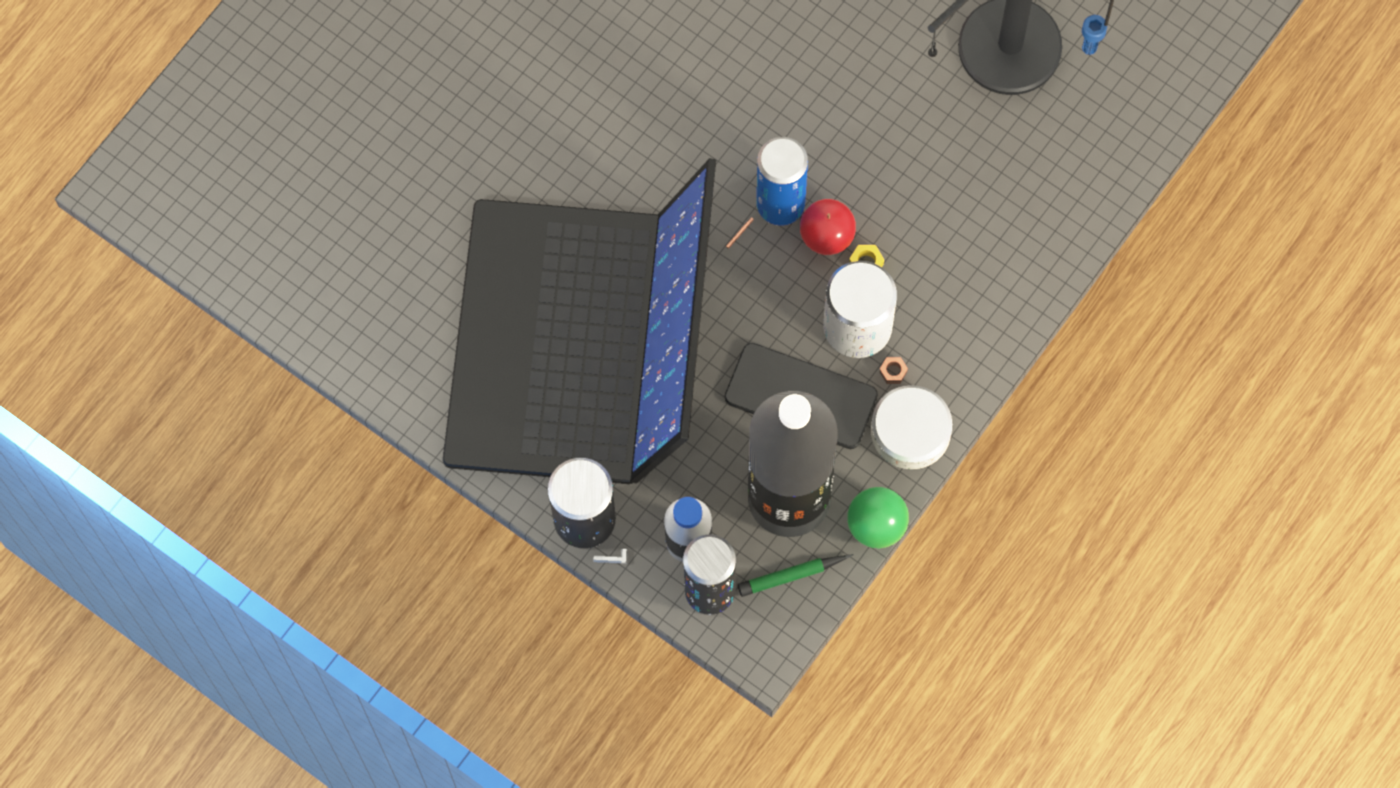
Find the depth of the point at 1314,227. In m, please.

It's about 4.40 m away.

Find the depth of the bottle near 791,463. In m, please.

It's about 3.37 m away.

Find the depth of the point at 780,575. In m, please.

It's about 3.58 m away.

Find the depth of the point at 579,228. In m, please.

It's about 3.70 m away.

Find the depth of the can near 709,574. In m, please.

It's about 3.45 m away.

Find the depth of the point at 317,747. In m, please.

It's about 3.88 m away.

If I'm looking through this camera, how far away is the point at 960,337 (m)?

That's 3.67 m.

